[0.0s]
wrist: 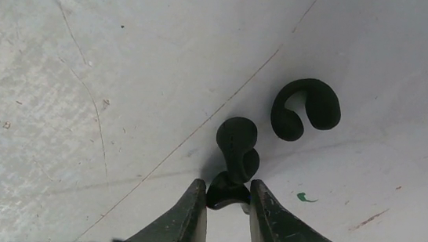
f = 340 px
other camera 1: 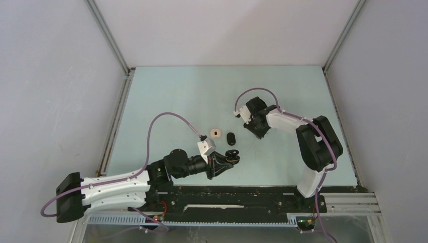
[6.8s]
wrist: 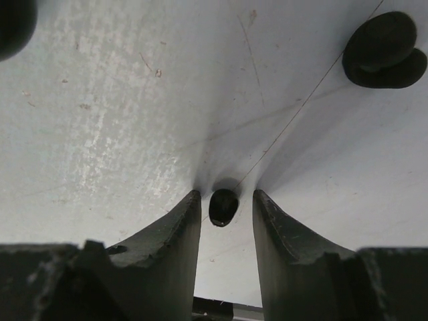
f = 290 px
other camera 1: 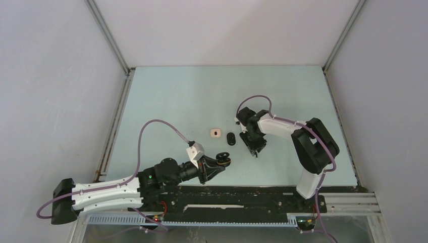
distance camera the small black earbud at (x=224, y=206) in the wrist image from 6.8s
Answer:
approximately 0.143 m
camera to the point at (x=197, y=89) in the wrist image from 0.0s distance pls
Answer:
approximately 0.127 m
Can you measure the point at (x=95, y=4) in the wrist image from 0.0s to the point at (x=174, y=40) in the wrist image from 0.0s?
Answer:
approximately 0.026 m
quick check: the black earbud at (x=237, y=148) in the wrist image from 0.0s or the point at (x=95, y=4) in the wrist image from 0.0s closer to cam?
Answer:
the point at (x=95, y=4) in the wrist image from 0.0s
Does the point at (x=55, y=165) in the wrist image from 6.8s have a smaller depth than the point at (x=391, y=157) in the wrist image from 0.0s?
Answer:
yes
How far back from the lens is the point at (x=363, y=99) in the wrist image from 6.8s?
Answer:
approximately 0.107 m
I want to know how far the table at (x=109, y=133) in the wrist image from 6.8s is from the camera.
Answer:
approximately 0.121 m
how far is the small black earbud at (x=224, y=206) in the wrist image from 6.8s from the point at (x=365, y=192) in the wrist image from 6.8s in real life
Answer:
approximately 0.074 m
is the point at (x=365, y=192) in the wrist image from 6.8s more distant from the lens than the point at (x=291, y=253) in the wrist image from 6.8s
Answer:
yes
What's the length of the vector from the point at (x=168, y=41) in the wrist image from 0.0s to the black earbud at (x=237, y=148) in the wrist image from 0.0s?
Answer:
approximately 0.048 m
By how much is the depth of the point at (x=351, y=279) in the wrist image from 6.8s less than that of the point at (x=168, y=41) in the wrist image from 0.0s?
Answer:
0.076 m
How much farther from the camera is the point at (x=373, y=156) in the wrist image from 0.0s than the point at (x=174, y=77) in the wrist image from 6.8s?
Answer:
0.054 m
